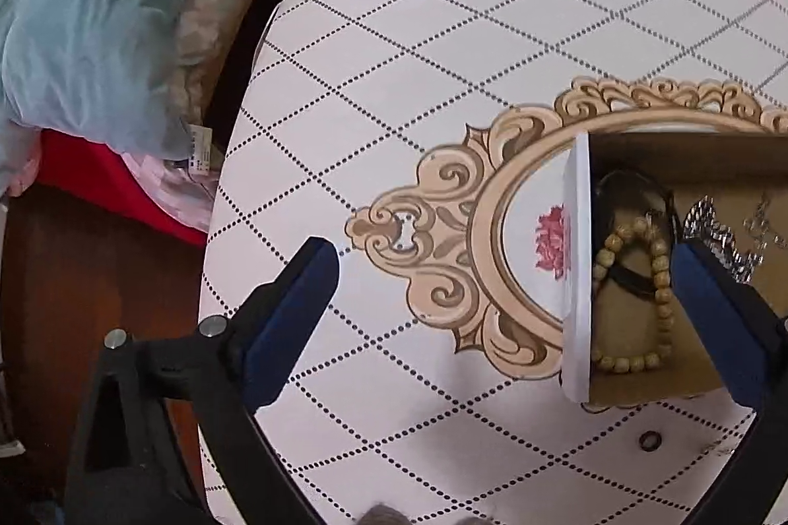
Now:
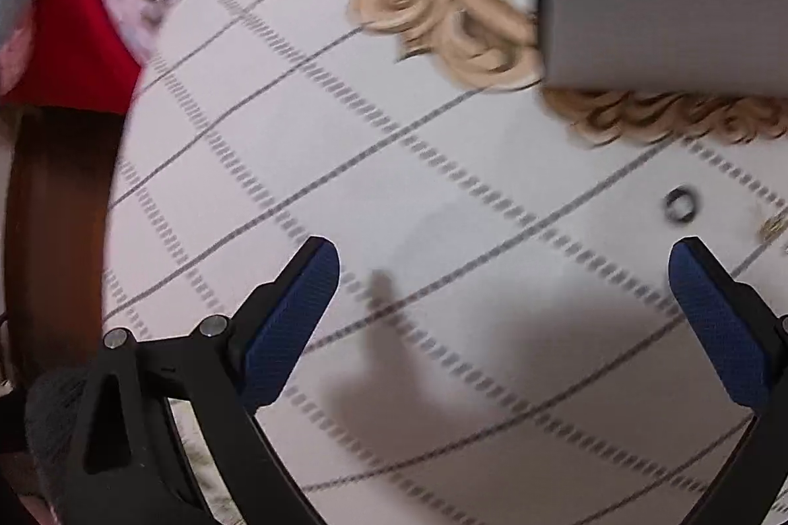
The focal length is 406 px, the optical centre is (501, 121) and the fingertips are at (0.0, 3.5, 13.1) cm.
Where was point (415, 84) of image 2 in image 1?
[467, 371]
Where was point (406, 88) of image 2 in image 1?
[461, 374]
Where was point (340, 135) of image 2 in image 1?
[415, 404]
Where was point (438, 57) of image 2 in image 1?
[482, 352]
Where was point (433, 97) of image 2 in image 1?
[482, 383]
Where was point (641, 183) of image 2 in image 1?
[624, 432]
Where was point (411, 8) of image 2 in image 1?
[458, 307]
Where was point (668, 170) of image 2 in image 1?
[642, 422]
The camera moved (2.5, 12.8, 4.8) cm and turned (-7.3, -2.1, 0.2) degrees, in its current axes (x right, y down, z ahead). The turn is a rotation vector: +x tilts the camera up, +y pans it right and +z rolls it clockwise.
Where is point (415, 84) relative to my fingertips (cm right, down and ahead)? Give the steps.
In image 1: (467, 371)
Lens distortion: too large to triangulate
Depth by eye ≈ 16.1 cm
Right of the camera = (x − centre x) × depth / focal length = (415 − 501) × 16.1 / 406 = -3.4 cm
Down from the camera = (y − centre y) × depth / focal length = (84 − 121) × 16.1 / 406 = -1.5 cm
From the fingertips = (right, down, depth) − fingertips = (-3.4, -1.5, 16.1) − (0.0, 3.5, 13.1) = (-3.4, -5.0, 3.0) cm
Between the fingers? no
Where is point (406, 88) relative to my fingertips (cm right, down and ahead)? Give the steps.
In image 1: (461, 374)
Lens distortion: too large to triangulate
Depth by eye ≈ 16.1 cm
Right of the camera = (x − centre x) × depth / focal length = (406 − 501) × 16.1 / 406 = -3.8 cm
Down from the camera = (y − centre y) × depth / focal length = (88 − 121) × 16.1 / 406 = -1.3 cm
From the fingertips = (right, down, depth) − fingertips = (-3.8, -1.3, 16.1) − (0.0, 3.5, 13.1) = (-3.8, -4.8, 3.0) cm
Between the fingers? no
